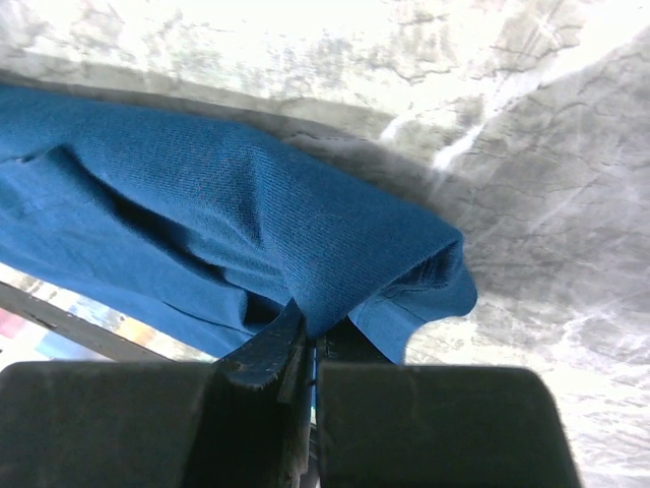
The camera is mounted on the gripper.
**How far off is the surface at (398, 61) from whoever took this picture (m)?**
about 0.09 meters

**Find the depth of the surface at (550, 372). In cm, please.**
about 16 centimeters

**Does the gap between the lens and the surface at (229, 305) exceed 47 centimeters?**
no

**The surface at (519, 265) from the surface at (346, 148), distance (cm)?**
about 6 centimeters

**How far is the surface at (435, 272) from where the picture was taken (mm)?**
about 122 millimeters

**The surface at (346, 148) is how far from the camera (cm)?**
about 11 centimeters

